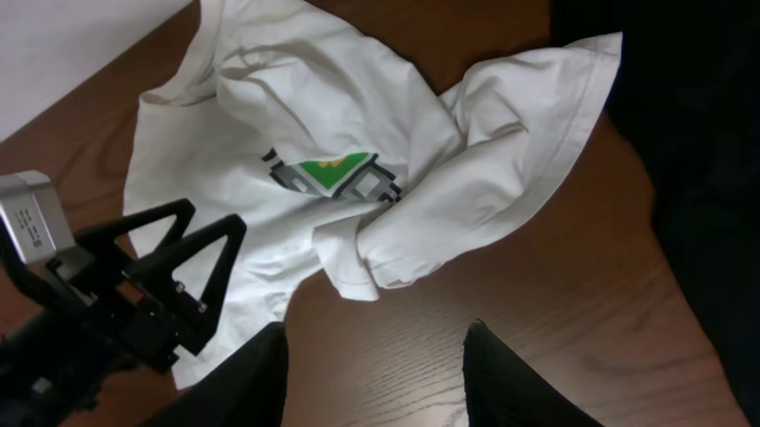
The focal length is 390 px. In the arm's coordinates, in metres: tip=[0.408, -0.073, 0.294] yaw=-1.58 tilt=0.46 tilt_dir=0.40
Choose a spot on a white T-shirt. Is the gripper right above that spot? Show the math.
White T-shirt: at (378, 177)
Where the gripper would land: (433, 250)
Gap right in the picture ≈ -0.056 m
Gap up in the picture ≈ 0.067 m
Picture right, in the arm's axes = (cos(yaw), sin(yaw)) = (cos(-1.58), sin(-1.58)) = (-0.009, -1.000)
Picture up, in the arm's axes = (-sin(yaw), cos(yaw)) = (1.000, -0.009)
Move = gap right · picture right + gap up · picture up = -0.056 · (-0.009, -1.000) + 0.067 · (1.000, -0.009) = (0.068, 0.055) m
Target = tip + move = (0.408, -0.073) + (0.068, 0.055) = (0.476, -0.018) m
Distance to move = √(0.068² + 0.055²) = 0.087 m
Lined up (within 0.02 m)? 0.087 ≥ 0.02, so no
